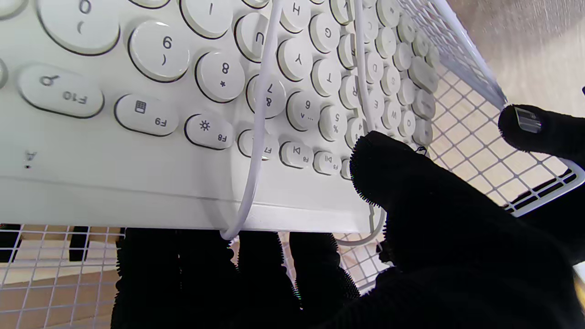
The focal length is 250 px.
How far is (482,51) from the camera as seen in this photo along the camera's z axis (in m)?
0.241

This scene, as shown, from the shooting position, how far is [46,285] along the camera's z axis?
1.026 ft

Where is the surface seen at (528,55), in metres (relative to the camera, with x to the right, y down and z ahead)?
(0.260, -0.117, 0.260)

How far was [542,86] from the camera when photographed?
310 mm

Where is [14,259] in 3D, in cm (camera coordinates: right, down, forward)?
(-33.1, 11.5, 29.9)

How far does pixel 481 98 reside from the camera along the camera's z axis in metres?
0.297

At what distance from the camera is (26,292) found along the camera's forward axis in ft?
0.977

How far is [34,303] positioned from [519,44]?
61.0 centimetres

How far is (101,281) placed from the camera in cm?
34.8

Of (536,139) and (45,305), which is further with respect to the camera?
(45,305)

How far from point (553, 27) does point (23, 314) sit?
25.36 inches

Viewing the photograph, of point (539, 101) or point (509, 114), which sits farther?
point (539, 101)

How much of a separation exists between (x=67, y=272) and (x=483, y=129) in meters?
0.620

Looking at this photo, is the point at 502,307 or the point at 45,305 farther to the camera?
the point at 45,305

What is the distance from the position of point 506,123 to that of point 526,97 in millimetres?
281

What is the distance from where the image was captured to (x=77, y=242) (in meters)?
0.335

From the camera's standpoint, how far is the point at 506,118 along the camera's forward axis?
13.3 cm
